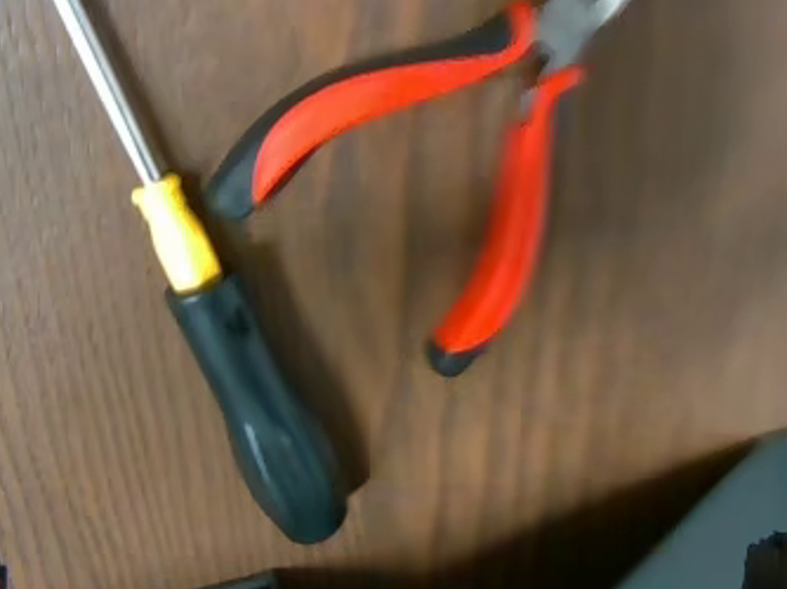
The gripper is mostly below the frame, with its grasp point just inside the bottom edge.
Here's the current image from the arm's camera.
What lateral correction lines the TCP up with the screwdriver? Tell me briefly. It's 21 millimetres to the left.
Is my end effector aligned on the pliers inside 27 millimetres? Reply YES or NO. NO
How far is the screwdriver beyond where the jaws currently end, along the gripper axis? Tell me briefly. The screwdriver is 76 millimetres ahead.
